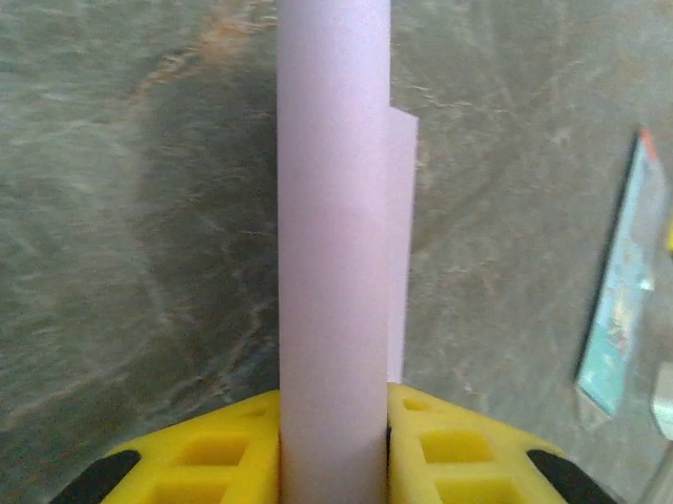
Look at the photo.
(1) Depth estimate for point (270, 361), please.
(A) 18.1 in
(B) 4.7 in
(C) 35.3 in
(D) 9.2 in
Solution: B
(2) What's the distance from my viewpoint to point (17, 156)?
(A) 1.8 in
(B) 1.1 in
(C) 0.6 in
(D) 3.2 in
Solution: D
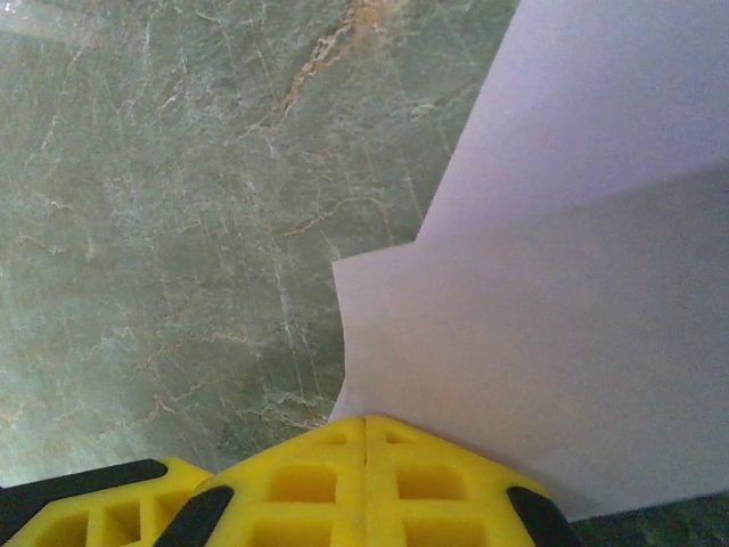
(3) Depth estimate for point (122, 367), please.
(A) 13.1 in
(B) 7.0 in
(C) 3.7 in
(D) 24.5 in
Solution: B
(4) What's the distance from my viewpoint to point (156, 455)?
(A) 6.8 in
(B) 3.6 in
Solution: A
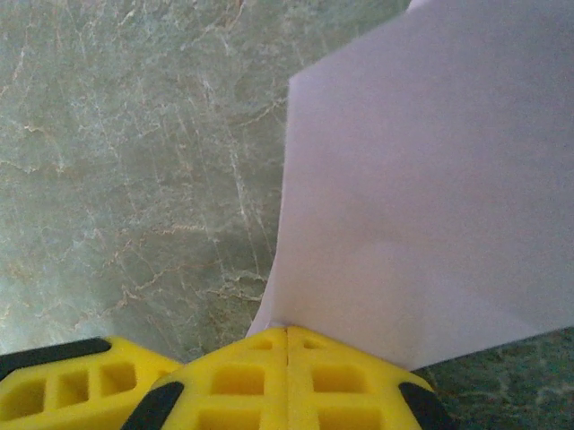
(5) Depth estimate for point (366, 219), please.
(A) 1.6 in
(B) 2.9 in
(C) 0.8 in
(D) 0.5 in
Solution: B
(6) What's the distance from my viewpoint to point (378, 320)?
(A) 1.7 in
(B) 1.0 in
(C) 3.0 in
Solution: C
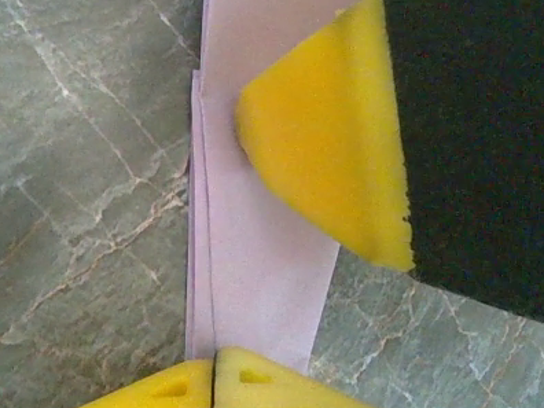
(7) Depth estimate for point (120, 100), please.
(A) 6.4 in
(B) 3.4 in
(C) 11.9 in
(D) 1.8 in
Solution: B
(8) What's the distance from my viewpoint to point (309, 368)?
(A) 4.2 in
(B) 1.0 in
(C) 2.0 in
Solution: A
